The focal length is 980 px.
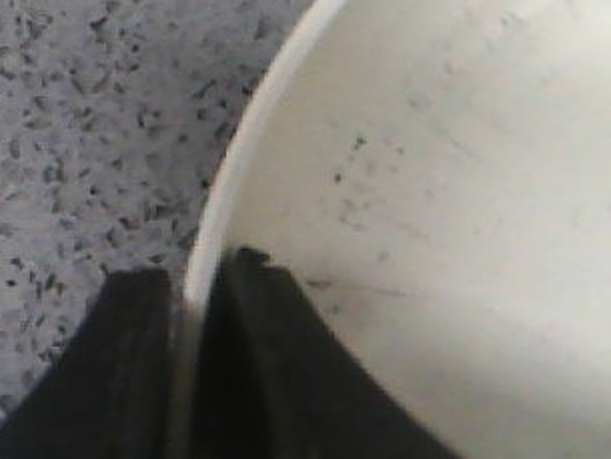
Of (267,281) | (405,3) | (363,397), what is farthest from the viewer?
(405,3)

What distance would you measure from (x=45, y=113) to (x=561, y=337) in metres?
0.085

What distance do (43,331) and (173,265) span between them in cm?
2.2

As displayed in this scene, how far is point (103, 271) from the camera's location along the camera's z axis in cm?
14.9

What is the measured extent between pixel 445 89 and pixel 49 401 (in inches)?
3.21

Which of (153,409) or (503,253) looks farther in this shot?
(503,253)

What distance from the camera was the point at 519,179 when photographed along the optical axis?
151 millimetres

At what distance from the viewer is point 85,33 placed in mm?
152

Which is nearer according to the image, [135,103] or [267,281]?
[267,281]

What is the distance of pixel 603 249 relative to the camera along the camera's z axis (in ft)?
0.502

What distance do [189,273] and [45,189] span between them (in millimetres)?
37

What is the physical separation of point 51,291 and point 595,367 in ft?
0.266

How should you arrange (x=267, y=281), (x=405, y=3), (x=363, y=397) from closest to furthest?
1. (x=363, y=397)
2. (x=267, y=281)
3. (x=405, y=3)

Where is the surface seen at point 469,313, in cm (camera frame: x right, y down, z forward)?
(2.4, 1.2, 15.2)

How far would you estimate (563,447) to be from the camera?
15.2 cm

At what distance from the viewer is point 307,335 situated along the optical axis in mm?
106

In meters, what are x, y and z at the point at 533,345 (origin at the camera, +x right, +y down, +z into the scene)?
(0.033, 0.017, 0.152)

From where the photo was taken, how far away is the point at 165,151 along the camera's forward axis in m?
0.151

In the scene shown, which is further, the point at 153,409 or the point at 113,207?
the point at 113,207

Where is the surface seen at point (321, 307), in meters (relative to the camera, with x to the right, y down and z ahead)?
(0.002, 0.011, 0.149)

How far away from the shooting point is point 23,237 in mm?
148

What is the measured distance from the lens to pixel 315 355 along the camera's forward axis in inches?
3.96

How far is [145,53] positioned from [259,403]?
0.076 meters
